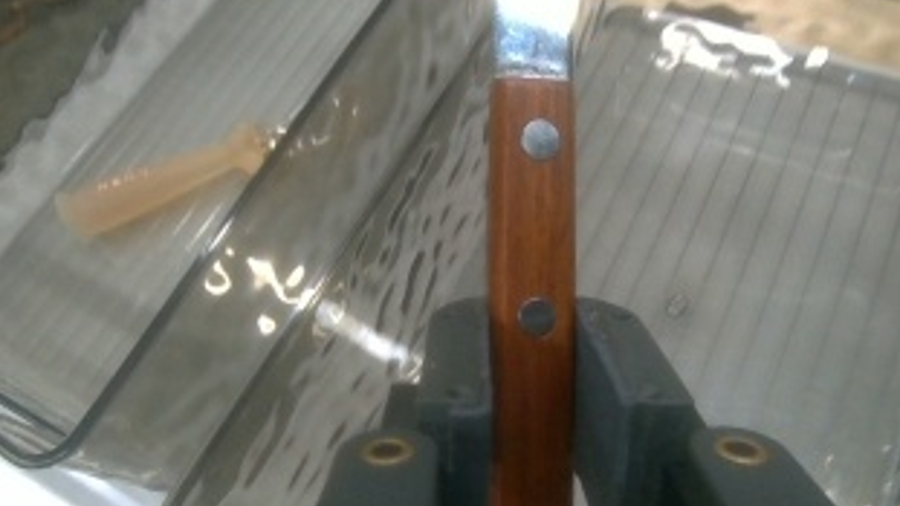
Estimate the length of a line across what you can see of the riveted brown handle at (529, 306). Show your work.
True size ≈ 1.1 cm
Edge pixels: (490, 306), (574, 306)
Size in pixels = 574 - 490 = 84 px
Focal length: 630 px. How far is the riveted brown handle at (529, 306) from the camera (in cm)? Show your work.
Distance from the camera = focal length · true size / size in pixels = 630 · 1.1 / 84 = 8.2 cm
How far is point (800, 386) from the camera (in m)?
0.198
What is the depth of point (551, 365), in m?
0.085
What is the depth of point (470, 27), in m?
0.237
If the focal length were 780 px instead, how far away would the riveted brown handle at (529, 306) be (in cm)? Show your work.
Distance from the camera = focal length · true size / size in pixels = 780 · 1.1 / 84 = 10.2 cm
